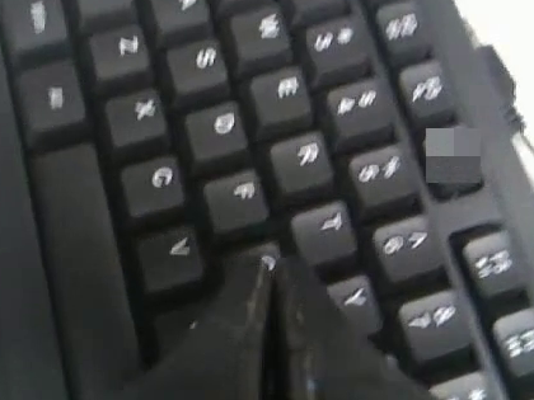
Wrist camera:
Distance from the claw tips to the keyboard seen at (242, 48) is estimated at 80 mm.
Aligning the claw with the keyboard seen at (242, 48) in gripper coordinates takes 7 mm to the left and 43 mm up.
